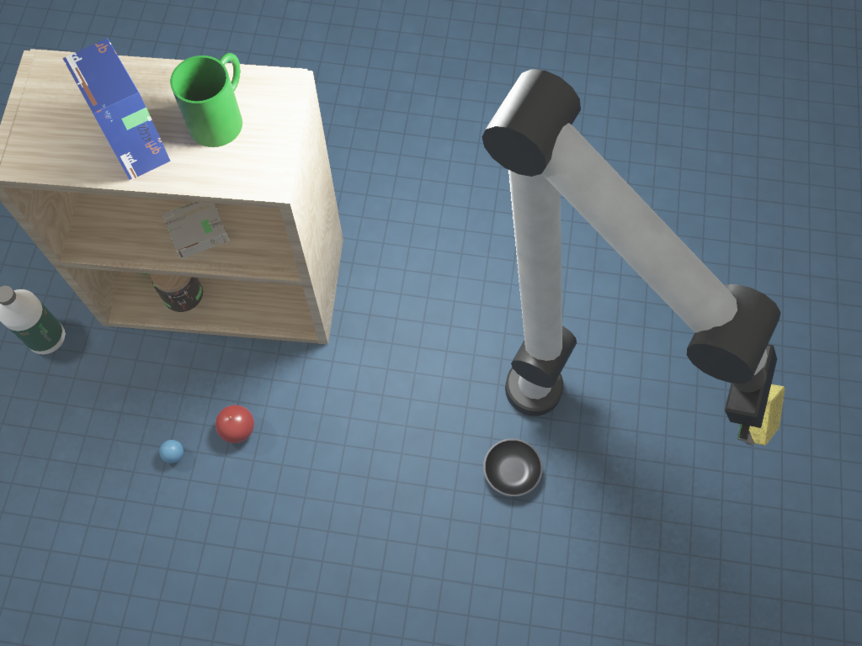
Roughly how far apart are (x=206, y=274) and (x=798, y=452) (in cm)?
104.9

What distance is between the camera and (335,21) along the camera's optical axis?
202.5 cm

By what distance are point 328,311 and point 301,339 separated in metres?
0.074

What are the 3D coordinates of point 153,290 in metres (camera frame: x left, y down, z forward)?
(0.513, -0.060, 1.758)

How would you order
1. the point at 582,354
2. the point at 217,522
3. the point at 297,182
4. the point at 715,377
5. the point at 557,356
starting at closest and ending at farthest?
the point at 715,377
the point at 297,182
the point at 557,356
the point at 217,522
the point at 582,354

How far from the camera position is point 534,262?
122.7 cm

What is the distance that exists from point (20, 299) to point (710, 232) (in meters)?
1.252

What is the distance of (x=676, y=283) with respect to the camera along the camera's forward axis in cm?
103.1

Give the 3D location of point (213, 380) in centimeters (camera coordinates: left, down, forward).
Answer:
(39.0, 10.3, 170.6)

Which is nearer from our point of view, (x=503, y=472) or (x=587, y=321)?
(x=503, y=472)

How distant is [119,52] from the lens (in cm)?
199.3

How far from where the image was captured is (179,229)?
4.921 ft

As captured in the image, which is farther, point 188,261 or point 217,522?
point 217,522

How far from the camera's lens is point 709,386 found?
1700mm

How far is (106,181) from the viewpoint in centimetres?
128.2

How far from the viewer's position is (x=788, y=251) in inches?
71.15

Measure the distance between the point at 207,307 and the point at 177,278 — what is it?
103mm
